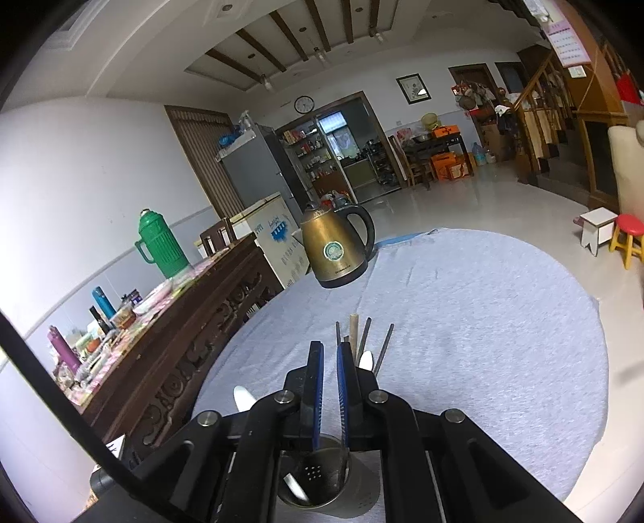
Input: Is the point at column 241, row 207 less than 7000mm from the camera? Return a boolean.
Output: True
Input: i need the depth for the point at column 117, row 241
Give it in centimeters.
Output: 121.2cm
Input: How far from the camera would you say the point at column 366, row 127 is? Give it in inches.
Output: 153.1in
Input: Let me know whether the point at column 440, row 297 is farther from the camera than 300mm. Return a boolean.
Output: True
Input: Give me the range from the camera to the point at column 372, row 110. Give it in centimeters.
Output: 351.1cm
